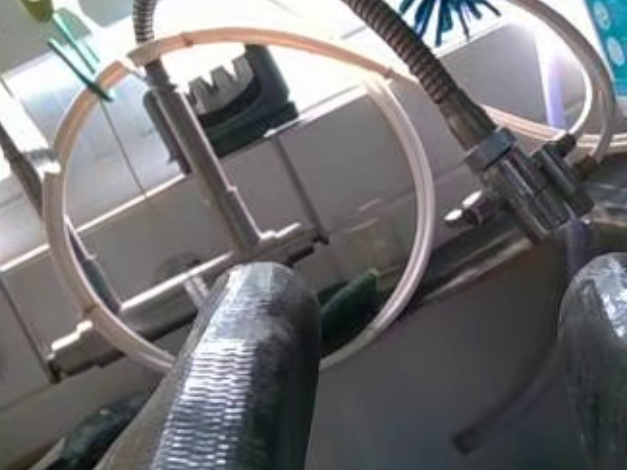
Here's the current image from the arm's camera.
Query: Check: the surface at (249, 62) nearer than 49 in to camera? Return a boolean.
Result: True
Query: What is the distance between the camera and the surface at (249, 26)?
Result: About 18.1 in from the camera.
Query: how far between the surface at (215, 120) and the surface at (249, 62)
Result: Close to 1.8 in.
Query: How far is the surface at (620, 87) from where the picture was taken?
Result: Somewhere near 19.3 in.
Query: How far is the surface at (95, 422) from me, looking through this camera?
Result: Approximately 19.1 in.
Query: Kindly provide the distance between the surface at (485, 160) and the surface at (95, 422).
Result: Around 11.8 in.
